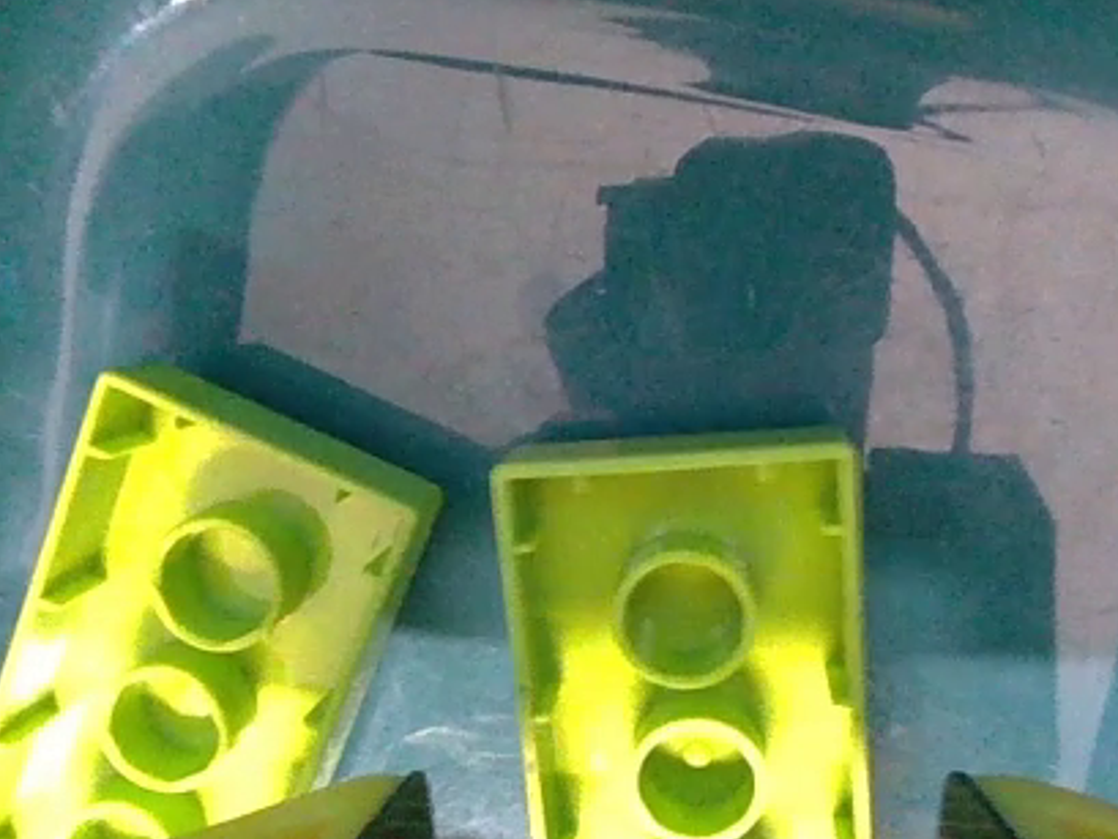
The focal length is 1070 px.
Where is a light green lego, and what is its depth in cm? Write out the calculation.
Pixel: (682, 572)
Opposite edges: (528, 768), (864, 751)
Apparent span = sqrt((864 - 528)**2 + (768 - 751)**2) = 336 px
True span ~ 3.1 cm
Distance = focal length * true span / apparent span = 1070 * 3.1 / 336 = 9.9 cm
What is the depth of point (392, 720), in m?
0.113
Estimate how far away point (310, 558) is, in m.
0.101
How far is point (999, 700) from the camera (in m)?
0.108
